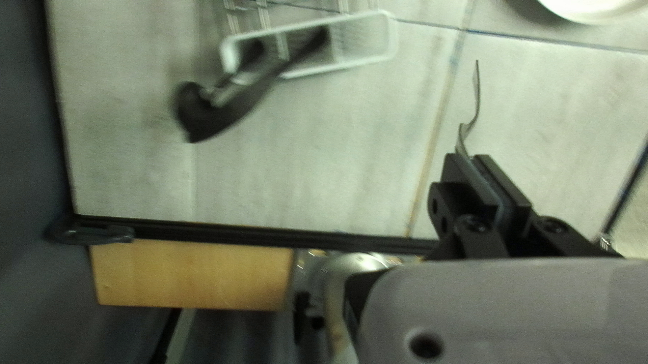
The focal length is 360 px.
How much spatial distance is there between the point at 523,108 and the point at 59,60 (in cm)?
57.7

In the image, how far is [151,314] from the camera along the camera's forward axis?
0.726 m

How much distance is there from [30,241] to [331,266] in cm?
38.8

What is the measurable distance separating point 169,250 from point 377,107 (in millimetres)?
363

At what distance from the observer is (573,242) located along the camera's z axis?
10.7cm

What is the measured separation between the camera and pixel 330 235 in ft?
1.788

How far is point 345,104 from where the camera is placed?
466mm

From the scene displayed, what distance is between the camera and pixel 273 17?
1.373 ft

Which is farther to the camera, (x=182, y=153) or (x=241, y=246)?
(x=241, y=246)

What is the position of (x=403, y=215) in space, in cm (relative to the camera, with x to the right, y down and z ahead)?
(12.2, 5.0, 54.1)

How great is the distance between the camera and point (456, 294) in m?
0.074

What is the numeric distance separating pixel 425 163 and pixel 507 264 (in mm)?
442

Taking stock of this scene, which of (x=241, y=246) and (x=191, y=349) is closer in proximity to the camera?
(x=241, y=246)

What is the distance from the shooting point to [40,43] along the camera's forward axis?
0.421 meters

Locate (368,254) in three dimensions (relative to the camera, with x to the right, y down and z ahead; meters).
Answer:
(0.071, 0.109, 0.550)

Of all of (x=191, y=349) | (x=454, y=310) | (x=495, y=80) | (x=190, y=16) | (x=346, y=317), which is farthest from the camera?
(x=191, y=349)

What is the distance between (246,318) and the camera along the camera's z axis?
84.1 centimetres
